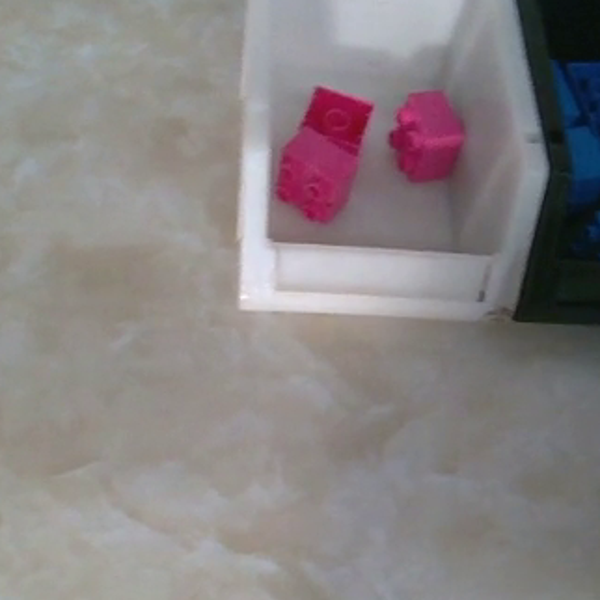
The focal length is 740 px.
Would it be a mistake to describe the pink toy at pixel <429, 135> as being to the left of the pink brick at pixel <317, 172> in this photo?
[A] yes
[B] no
[A] yes
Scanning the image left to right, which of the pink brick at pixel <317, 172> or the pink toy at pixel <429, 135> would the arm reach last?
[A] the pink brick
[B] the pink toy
[B] the pink toy
